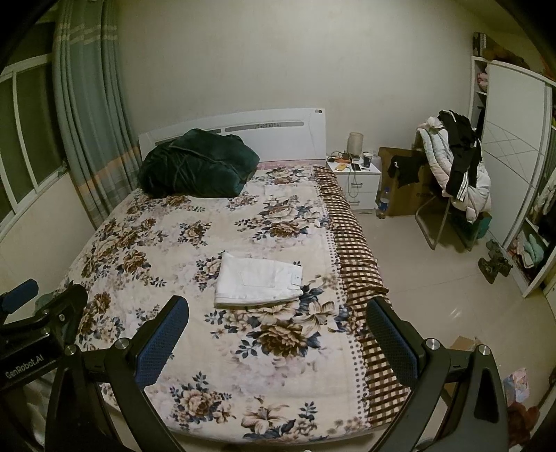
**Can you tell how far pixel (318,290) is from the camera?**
Roughly 73 cm.

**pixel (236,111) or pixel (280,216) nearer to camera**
Pixel (280,216) is the nearer one.

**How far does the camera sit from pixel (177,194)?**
Somewhere near 133 cm.

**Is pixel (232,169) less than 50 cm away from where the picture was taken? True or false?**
False

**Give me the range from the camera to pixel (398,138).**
162 cm from the camera.

